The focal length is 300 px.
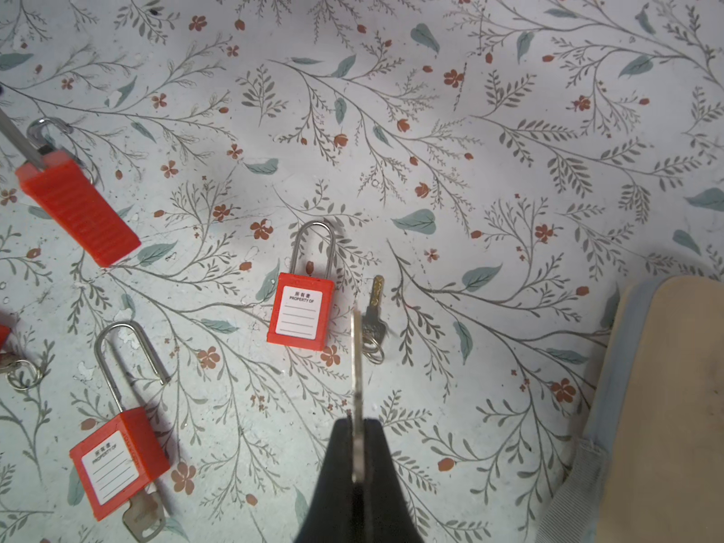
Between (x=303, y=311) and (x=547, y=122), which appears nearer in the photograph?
(x=303, y=311)

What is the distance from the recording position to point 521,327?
0.729ft

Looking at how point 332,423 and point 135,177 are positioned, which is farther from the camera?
point 135,177

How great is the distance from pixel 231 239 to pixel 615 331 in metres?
0.279

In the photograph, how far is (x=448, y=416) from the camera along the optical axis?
213 mm

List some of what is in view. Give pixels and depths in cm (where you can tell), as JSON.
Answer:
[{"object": "loose key", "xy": [374, 315], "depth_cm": 22.3}, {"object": "closed padlock", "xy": [302, 306], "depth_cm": 20.6}, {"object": "silver key", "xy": [356, 367]}]

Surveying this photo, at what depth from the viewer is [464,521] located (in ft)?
0.663

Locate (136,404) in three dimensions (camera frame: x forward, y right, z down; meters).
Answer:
(0.216, -0.160, 0.088)

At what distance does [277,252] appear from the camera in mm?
234

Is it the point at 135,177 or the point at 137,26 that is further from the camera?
the point at 137,26

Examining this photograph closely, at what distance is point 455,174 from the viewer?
9.55 inches

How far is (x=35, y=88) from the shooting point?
260mm

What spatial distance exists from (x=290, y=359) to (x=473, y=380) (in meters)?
0.130

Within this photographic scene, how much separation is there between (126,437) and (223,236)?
0.137 meters

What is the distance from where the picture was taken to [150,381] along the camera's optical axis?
0.717 ft

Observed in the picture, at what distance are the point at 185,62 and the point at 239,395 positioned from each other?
26.8cm

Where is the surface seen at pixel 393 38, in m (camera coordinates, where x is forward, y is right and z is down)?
(0.265, 0.028, -0.193)

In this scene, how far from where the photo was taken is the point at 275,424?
0.699 feet
